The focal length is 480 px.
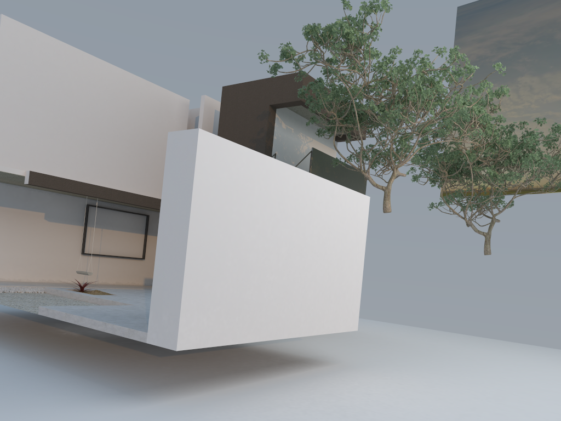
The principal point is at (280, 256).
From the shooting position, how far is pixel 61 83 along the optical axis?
38.3 ft

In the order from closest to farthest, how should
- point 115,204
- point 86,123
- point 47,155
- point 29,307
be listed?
point 29,307, point 47,155, point 86,123, point 115,204

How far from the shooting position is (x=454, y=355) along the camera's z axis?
433 inches

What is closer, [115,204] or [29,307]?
[29,307]

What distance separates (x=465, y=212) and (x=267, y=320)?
434 inches

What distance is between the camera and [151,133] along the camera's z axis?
13923 mm

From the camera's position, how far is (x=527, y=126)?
19.7m

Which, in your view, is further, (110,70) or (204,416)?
(110,70)

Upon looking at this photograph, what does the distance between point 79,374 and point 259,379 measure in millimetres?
2398

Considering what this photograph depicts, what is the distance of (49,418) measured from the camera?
453 cm

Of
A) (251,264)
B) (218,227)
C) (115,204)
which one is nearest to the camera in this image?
(218,227)

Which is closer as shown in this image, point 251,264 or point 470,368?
point 251,264

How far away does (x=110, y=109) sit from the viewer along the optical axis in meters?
12.8

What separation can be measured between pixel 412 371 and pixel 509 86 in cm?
1671

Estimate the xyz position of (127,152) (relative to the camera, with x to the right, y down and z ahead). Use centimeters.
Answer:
(-421, -285, 1331)

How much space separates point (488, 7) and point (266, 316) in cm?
2130

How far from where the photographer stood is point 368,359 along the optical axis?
368 inches

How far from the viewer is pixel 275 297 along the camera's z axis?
21.1 feet

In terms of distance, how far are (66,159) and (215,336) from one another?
847 cm

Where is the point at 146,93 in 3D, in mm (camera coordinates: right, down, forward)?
(-3803, -4600, 13676)

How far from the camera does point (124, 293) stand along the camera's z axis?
1005cm

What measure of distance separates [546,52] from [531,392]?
1689 centimetres

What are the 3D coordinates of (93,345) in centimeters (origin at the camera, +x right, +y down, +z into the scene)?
(-314, 150, 814)
